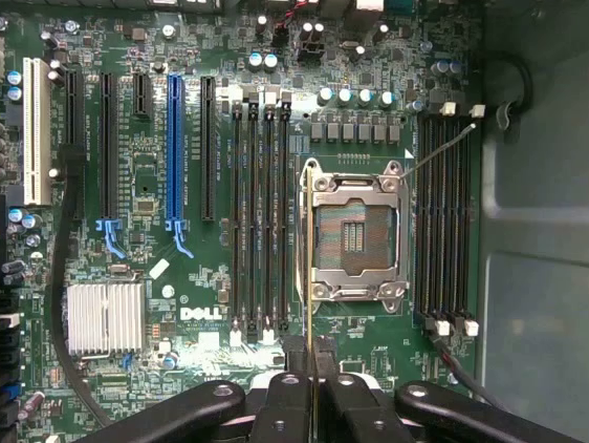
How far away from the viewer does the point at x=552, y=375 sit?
23 cm
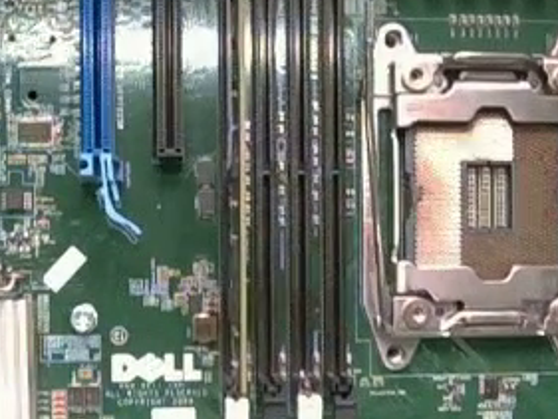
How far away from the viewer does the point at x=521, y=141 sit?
24 cm
